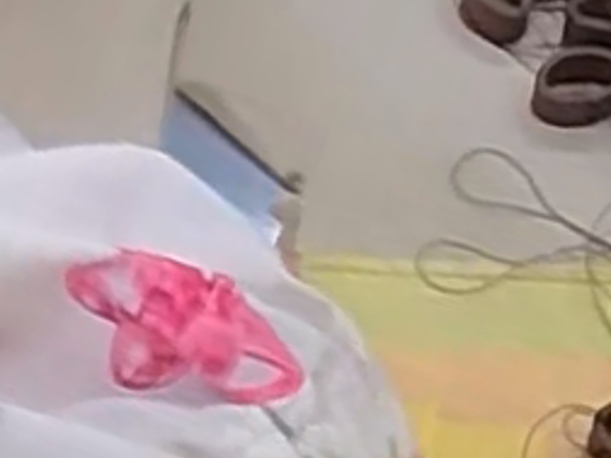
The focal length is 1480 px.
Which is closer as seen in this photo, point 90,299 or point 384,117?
point 90,299

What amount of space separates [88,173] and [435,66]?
0.412 feet

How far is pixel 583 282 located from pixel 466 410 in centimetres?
3.9

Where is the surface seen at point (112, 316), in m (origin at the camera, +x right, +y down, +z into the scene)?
(-0.028, 0.013, 0.216)

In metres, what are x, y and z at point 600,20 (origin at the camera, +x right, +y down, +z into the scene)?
(0.066, -0.047, 0.333)

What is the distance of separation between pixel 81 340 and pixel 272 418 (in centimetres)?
3.2

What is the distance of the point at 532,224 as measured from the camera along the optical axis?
0.31m

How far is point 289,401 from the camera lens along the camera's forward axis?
210 mm

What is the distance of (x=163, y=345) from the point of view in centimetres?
21.6

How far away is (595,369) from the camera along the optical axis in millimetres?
286

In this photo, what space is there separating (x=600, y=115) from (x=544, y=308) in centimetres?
5.0

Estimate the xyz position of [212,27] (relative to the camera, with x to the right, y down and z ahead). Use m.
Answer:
(-0.021, -0.045, 0.342)

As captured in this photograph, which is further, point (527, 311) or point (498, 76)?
point (498, 76)

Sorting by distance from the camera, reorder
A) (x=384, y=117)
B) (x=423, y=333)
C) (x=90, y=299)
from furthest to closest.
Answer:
(x=384, y=117) → (x=423, y=333) → (x=90, y=299)

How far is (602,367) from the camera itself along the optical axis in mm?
287

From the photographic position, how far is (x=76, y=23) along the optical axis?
13.90 inches

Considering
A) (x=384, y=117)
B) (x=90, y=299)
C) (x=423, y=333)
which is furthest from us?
(x=384, y=117)

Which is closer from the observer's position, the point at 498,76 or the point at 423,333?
the point at 423,333

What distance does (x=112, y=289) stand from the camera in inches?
8.27

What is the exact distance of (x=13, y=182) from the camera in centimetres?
22.2

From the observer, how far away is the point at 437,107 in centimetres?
32.7

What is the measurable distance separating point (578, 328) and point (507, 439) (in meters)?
0.03
